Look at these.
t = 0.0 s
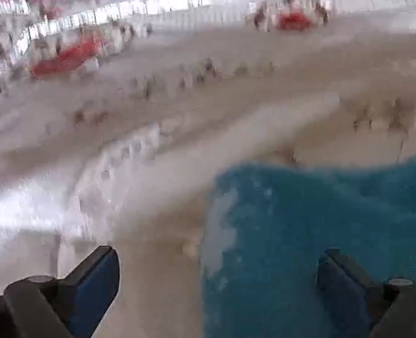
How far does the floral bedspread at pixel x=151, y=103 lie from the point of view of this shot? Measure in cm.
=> roughly 39.0 cm
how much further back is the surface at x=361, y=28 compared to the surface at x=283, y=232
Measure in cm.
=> roughly 26.9 cm
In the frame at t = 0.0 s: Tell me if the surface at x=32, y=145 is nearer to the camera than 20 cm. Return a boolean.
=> false
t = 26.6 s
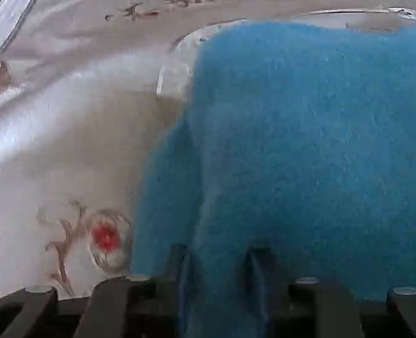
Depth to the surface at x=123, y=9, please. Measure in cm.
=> roughly 43.6 cm
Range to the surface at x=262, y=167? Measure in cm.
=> roughly 16.7 cm
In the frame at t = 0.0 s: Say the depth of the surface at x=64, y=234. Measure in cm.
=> roughly 24.9 cm
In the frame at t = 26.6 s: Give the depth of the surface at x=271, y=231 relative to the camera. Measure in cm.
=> roughly 15.5 cm
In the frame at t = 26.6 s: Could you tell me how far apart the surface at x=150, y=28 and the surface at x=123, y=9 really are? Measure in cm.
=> roughly 6.6 cm
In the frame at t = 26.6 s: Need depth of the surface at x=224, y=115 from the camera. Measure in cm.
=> roughly 18.8 cm
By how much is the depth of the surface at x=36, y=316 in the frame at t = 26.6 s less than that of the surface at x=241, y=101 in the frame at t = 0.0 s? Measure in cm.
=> 28.0 cm
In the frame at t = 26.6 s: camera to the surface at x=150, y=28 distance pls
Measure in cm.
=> roughly 39.1 cm
